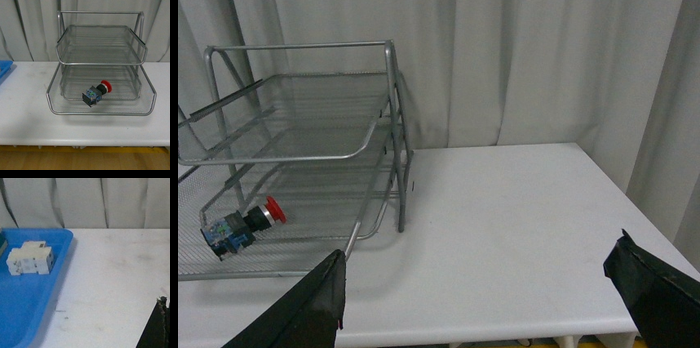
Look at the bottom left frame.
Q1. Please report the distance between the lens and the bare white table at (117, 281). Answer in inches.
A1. 20.5 inches

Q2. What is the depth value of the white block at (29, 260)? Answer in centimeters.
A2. 54.2 centimeters

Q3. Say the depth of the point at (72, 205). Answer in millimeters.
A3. 640 millimeters

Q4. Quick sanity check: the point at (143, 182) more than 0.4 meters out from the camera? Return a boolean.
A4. true

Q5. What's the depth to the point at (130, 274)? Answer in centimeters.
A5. 53.3 centimeters

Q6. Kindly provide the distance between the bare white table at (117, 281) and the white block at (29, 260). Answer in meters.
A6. 0.170 meters

